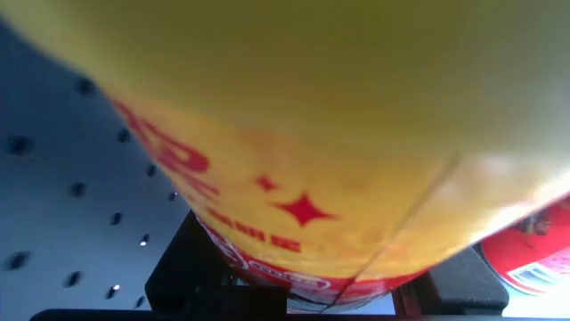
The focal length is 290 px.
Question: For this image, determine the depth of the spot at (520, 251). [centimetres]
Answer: About 21.5 cm.

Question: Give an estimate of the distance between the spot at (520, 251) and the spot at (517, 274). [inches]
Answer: Just about 0.8 in.

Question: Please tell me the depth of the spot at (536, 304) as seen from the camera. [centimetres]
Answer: Approximately 22.2 cm.

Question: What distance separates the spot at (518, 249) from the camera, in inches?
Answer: I'd estimate 8.5 in.

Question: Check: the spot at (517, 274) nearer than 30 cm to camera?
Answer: yes

